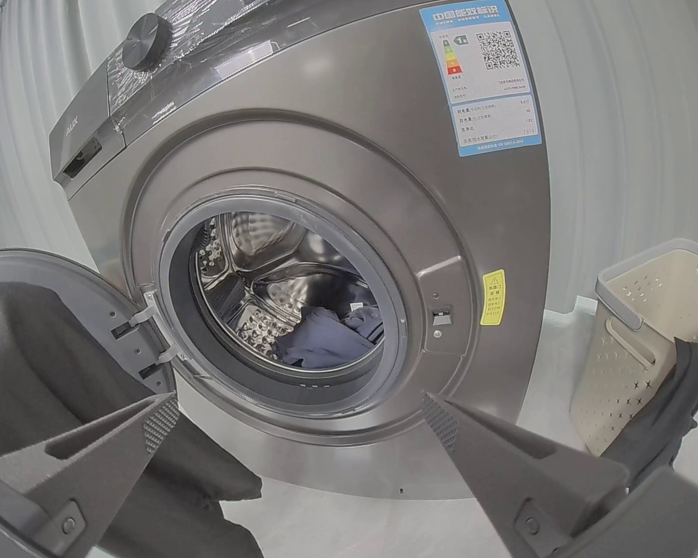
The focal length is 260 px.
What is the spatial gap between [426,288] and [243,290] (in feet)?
1.65

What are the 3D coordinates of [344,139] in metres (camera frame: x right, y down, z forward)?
(-0.001, -0.106, 0.187)

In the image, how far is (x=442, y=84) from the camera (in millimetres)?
155

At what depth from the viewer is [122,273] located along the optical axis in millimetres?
302

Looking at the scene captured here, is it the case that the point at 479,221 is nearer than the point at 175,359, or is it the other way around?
the point at 479,221

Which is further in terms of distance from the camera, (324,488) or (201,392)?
(324,488)

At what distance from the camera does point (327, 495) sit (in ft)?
1.60

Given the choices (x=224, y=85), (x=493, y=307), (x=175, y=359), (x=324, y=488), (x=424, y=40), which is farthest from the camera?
(x=324, y=488)

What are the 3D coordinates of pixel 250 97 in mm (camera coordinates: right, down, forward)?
(-74, -147, 173)

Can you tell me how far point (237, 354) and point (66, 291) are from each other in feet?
0.94

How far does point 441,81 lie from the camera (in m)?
0.15

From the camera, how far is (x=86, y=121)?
0.18 m

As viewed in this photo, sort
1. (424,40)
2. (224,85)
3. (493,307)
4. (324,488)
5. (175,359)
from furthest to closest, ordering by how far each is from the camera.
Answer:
(324,488)
(175,359)
(493,307)
(224,85)
(424,40)

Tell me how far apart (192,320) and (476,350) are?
1.238 feet

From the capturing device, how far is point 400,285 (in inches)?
9.61

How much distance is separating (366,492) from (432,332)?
42.5 cm

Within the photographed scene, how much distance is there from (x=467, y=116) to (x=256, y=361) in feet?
1.44

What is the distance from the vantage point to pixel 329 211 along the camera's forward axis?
220 millimetres

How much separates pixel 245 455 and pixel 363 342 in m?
0.36

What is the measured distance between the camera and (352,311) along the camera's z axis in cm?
64.6

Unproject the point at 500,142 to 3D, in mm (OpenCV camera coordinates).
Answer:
(112, -95, 167)

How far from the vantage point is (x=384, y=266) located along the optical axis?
0.23 m

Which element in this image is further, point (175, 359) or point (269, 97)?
point (175, 359)
